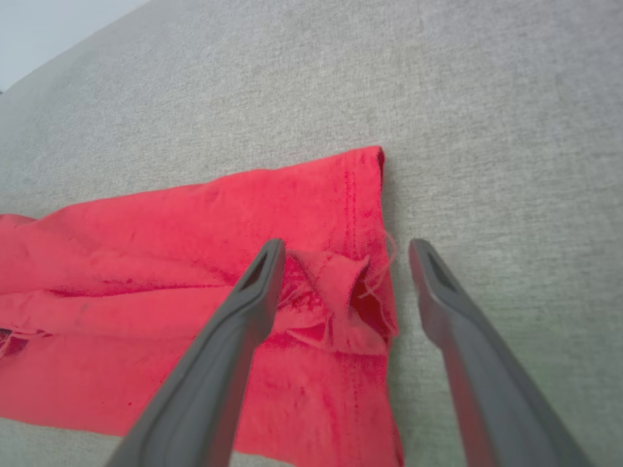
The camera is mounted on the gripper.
Give the depth of the red hem at [343, 298] relative to the camera. Answer in a sentence.
That's 4.4 in.
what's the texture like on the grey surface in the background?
it has a fine, speckled woven look.
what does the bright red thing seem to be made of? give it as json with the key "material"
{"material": "fabric"}
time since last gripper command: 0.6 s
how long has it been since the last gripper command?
0.6 seconds
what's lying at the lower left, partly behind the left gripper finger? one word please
cloth
Estimate the distance between the camera and the spot at [320, 60]. Tell me briefly.
7.3 in.
